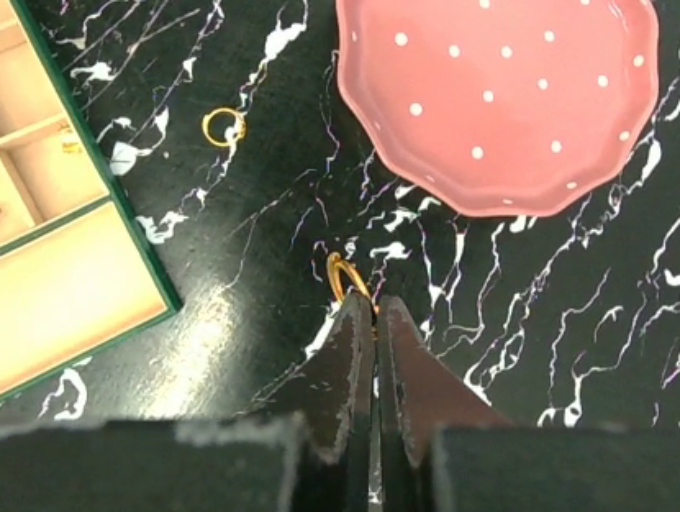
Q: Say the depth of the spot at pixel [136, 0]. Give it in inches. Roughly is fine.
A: Looks like 14 in.
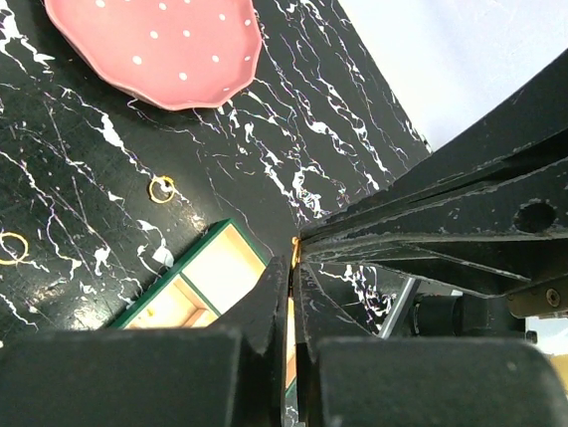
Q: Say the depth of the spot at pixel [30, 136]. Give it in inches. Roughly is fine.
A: Looks like 11 in.
